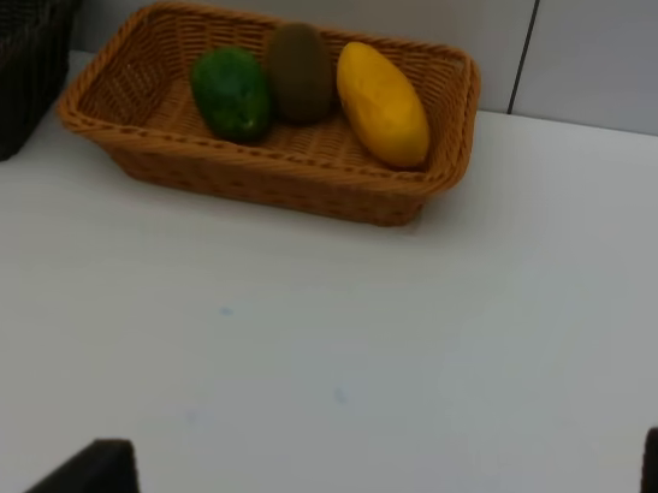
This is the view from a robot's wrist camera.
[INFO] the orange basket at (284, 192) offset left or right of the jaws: Left 54mm.
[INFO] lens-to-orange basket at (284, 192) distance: 546mm.
